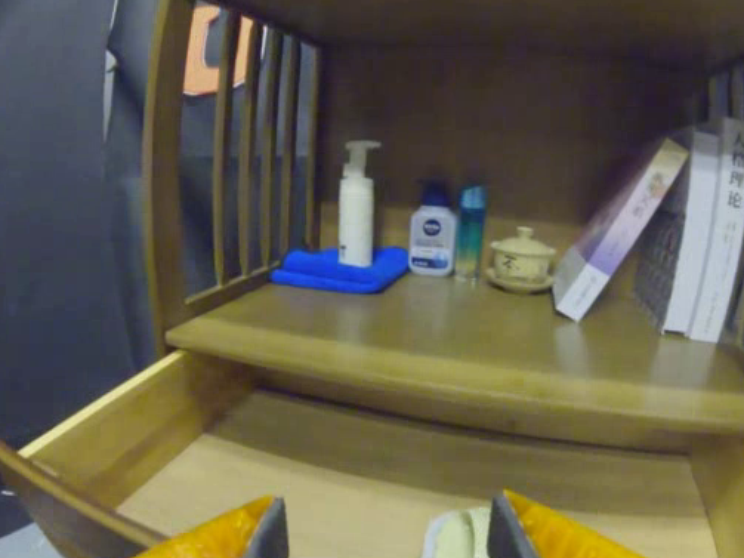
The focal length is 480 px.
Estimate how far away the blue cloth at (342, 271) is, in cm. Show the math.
Real span ≈ 16.5 cm
Edges: (274, 273), (405, 270)
Span in pixels = √((405 − 274)² + (273 − 270)²) = 131 px
Depth = focal length × real span / span in pixels = 480 × 16.5 / 131 = 60.5 cm
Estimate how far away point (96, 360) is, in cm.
104.5
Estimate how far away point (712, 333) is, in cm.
43.3
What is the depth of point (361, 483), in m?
0.385
